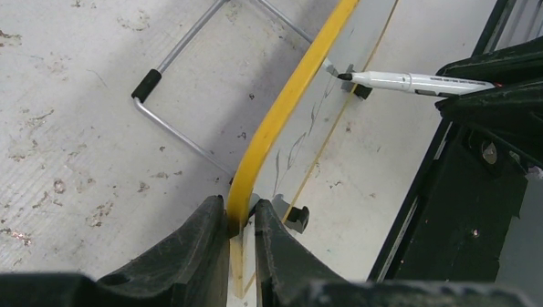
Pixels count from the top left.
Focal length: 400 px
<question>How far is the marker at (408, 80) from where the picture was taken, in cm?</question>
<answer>19.8 cm</answer>
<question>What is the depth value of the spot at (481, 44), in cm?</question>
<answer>54.1 cm</answer>
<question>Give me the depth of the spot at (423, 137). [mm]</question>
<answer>451 mm</answer>
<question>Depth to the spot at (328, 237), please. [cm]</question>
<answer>35.8 cm</answer>
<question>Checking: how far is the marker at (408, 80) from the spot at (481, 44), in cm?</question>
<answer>41.8 cm</answer>
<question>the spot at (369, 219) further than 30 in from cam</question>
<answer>No</answer>
